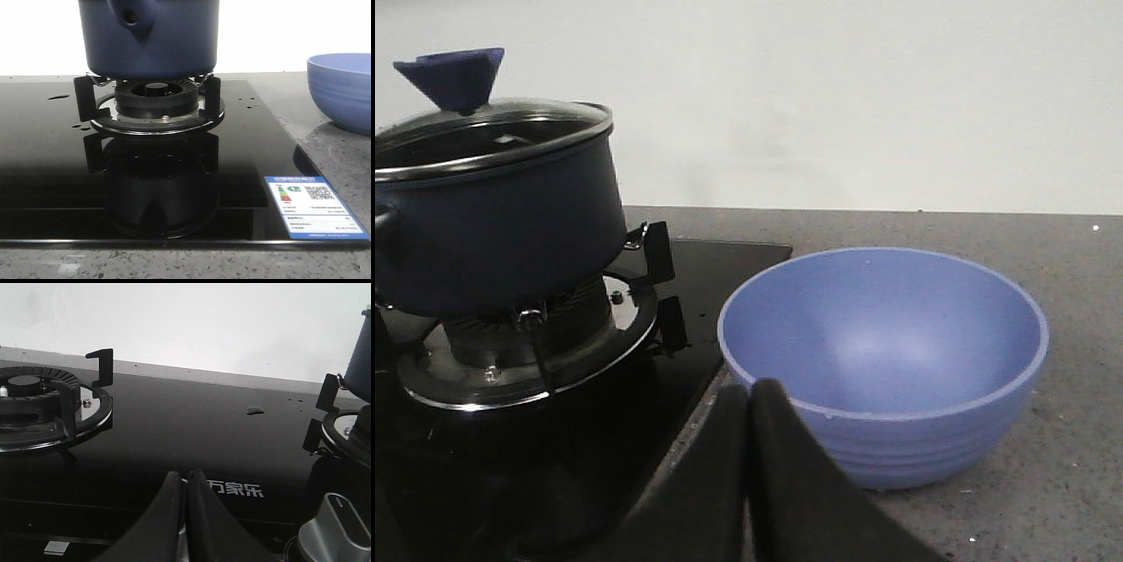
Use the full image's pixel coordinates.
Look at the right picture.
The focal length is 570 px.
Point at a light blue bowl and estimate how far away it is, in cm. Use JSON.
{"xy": [885, 352], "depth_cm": 34.1}
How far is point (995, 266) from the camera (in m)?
0.456
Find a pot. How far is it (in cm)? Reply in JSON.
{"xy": [493, 222], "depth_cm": 30.8}
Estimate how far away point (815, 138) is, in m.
0.575
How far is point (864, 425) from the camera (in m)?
0.221
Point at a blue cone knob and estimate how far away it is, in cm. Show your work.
Pixel: (452, 77)
Endpoints: (448, 53), (454, 112)
Span in the image = √((454 - 448)² + (112 - 53)²) = 59 px
Physical span ≈ 3.4 cm
Distance = focal length × physical span / span in the image = 570 × 3.4 / 59 = 32.8 cm
